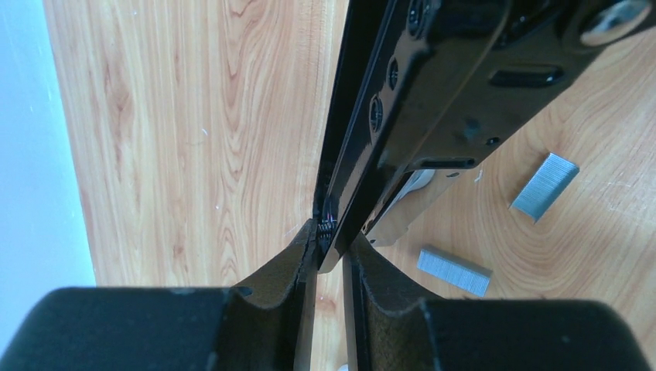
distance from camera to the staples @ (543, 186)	5.6in
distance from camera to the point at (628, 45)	4.7in
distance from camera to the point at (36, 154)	17.2in
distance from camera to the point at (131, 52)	12.0in
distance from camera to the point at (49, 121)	17.2in
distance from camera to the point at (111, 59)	12.9in
